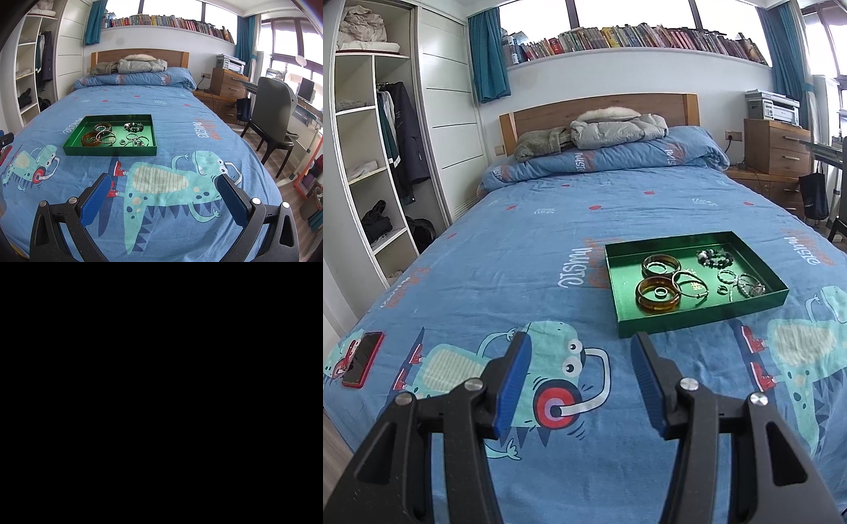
I want to know how far the green tray @ (110,151) is from the point at (142,110).
A. 0.66 metres
B. 0.39 metres
B
How far off is the bed @ (182,113) from whoever took this picture?
A. 0.20 metres
B. 0.69 metres
C. 0.37 metres
B
Camera-to-green tray @ (110,151) range?
A. 0.57 metres
B. 0.98 metres
C. 0.33 metres
C
Is the point at (118,176) nearer than 0.5 metres to the camera or not?
A. No
B. Yes
B
Camera-to-point at (212,58) range?
A. 1.67 metres
B. 1.01 metres
A
The bed @ (182,113) and the point at (118,176): distance?
A. 0.80 metres
B. 0.52 metres
B
How much distance separates the camera from the point at (237,48)?
A. 1.50 metres
B. 0.88 metres
A
Next, the distance between the point at (177,86) and the point at (170,208).
A. 1.45 metres
B. 2.09 metres
A
